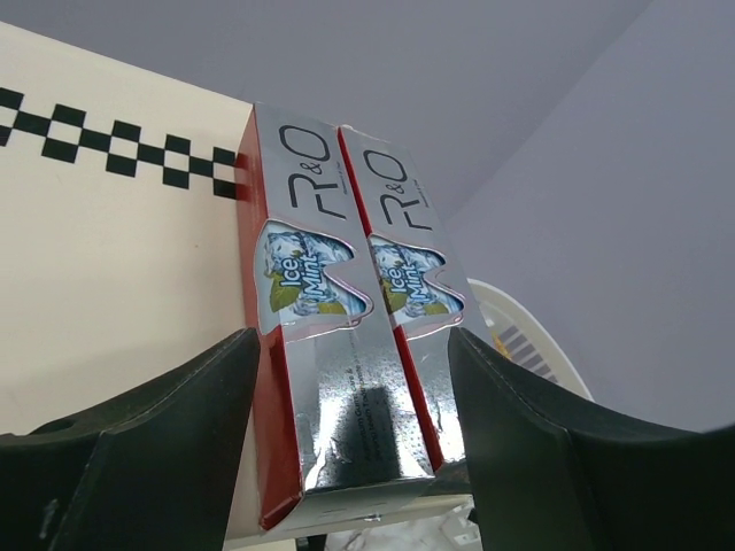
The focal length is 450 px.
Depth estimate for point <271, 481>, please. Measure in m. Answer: Close to 0.139 m.
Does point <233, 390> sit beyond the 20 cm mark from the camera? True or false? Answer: false
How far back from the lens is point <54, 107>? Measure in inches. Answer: Its depth is about 8.1 in.
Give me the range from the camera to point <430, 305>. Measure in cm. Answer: 18.9 cm.
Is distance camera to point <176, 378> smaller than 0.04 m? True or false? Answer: false
